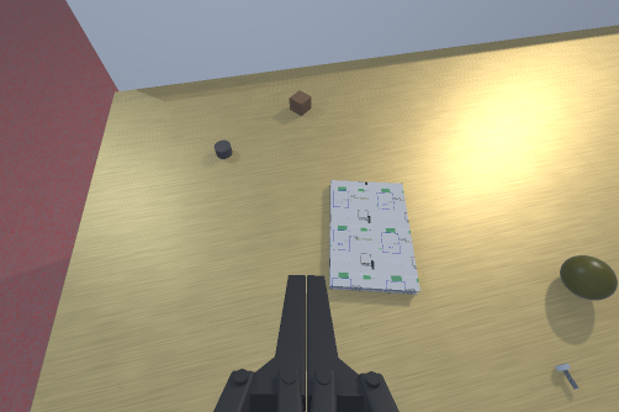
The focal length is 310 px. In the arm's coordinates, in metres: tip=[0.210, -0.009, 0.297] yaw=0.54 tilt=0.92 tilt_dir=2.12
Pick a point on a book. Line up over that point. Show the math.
Book: pixel (370, 238)
Going straight down, the gripper lands at: (306, 363)
Gap right in the picture ≈ 0.095 m
Gap up in the picture ≈ 0.160 m
Picture right, in the arm's axes = (cos(yaw), sin(yaw)) = (cos(0.54), sin(0.54)) = (0.858, 0.514)
Picture up, in the arm's axes = (-sin(yaw), cos(yaw)) = (-0.514, 0.858)
Move = gap right × picture right + gap up × picture up = 0.095 × (0.858, 0.514) + 0.160 × (-0.514, 0.858) = (-0.001, 0.186) m
Goal = tip + move = (0.210, -0.009) + (-0.001, 0.186) = (0.209, 0.177) m
Length of the move = √((-0.001)² + 0.186²) = 0.186 m
Lined up already (within 0.02 m)? 0.186 ≥ 0.02, so no
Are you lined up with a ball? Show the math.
Ball: pixel (588, 278)
Going straight down, the gripper lands at: (306, 363)
Gap right in the picture ≈ 0.358 m
Gap up in the picture ≈ 0.093 m
Picture right, in the arm's axes = (cos(yaw), sin(yaw)) = (cos(0.54), sin(0.54)) = (0.858, 0.514)
Picture up, in the arm's axes = (-sin(yaw), cos(yaw)) = (-0.514, 0.858)
Move = gap right × picture right + gap up × picture up = 0.358 × (0.858, 0.514) + 0.093 × (-0.514, 0.858) = (0.259, 0.264) m
Goal = tip + move = (0.210, -0.009) + (0.259, 0.264) = (0.469, 0.255) m
Length of the move = √(0.259² + 0.264²) = 0.370 m
Lined up (within 0.02 m)? 0.370 ≥ 0.02, so no
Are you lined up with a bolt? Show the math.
Bolt: pixel (567, 375)
Going straight down, the gripper lands at: (306, 363)
Gap right in the picture ≈ 0.307 m
Gap up in the picture ≈ -0.008 m
Picture right, in the arm's axes = (cos(yaw), sin(yaw)) = (cos(0.54), sin(0.54)) = (0.858, 0.514)
Picture up, in the arm's axes = (-sin(yaw), cos(yaw)) = (-0.514, 0.858)
Move = gap right × picture right + gap up × picture up = 0.307 × (0.858, 0.514) + (-0.008) × (-0.514, 0.858) = (0.268, 0.151) m
Goal = tip + move = (0.210, -0.009) + (0.268, 0.151) = (0.478, 0.142) m
Length of the move = √(0.268² + 0.151²) = 0.308 m
Lined up (within 0.02 m)? 0.308 ≥ 0.02, so no
